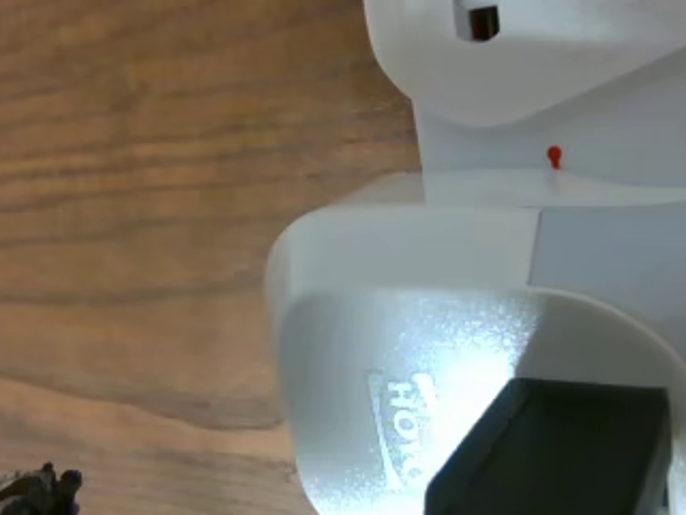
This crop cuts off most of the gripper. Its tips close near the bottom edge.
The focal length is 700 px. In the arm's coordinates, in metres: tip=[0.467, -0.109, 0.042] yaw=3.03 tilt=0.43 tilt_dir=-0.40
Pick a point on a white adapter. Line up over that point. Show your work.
White adapter: at (650, 26)
Where the gripper would land: (397, 507)
Offset right in the image ~ 0.024 m
Offset up in the image ~ 0.062 m
Image right, in the arm's axes = (cos(yaw), sin(yaw)) = (cos(3.03), sin(3.03)) = (-0.994, 0.111)
Image up, in the arm's axes = (-sin(yaw), cos(yaw)) = (-0.111, -0.994)
Move = offset right * image right + offset up * image up = 0.024 * (-0.994, 0.111) + 0.062 * (-0.111, -0.994) = (-0.031, -0.059) m
Target = tip + move = (0.467, -0.109) + (-0.031, -0.059) = (0.436, -0.168) m
Distance to move = sqrt((-0.031)**2 + (-0.059)**2) = 0.067 m
Lined up before the move (within 0.02 m)? 0.067 >= 0.02, so no
